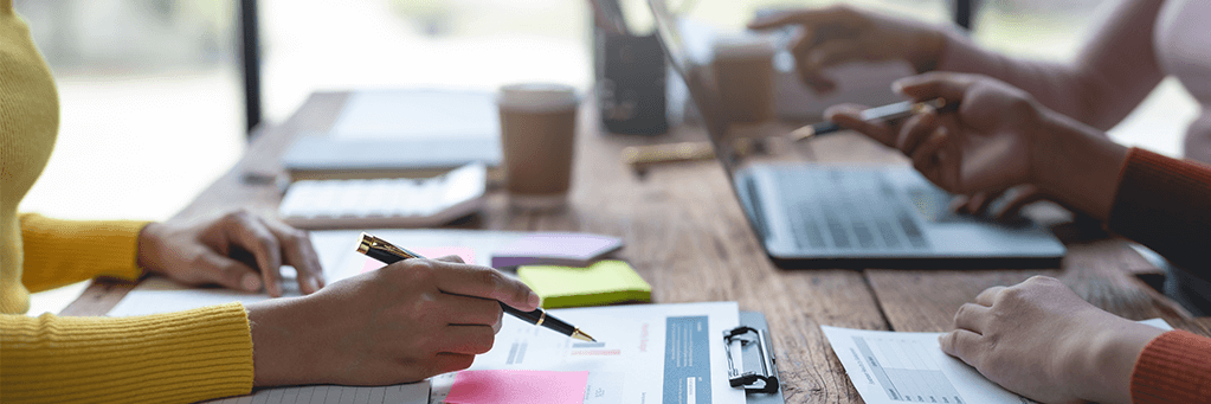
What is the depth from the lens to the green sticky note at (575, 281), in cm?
78.2
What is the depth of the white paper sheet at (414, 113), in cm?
150.8
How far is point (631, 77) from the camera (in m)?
1.573
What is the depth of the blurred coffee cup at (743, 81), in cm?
147.8
